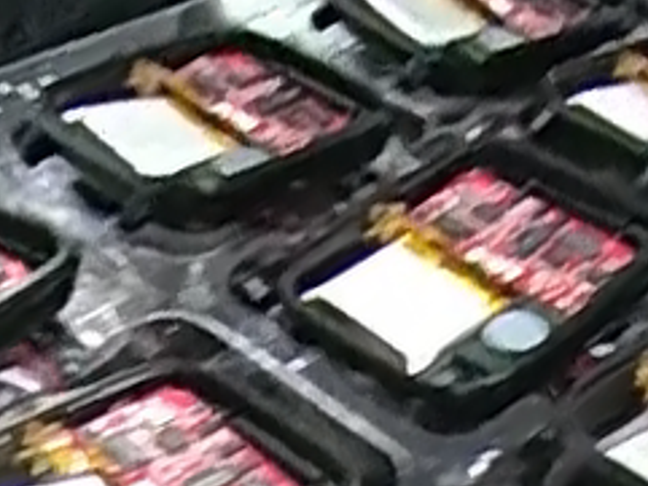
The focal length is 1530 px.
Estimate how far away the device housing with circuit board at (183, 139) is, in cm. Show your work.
Opposite edges: (29, 161), (340, 70)
Actual span ≈ 4.7 cm
Apparent span = √((340 - 29)² + (161 - 70)²) = 324 px
Depth = focal length × actual span / apparent span = 1530 × 4.7 / 324 = 22.2 cm
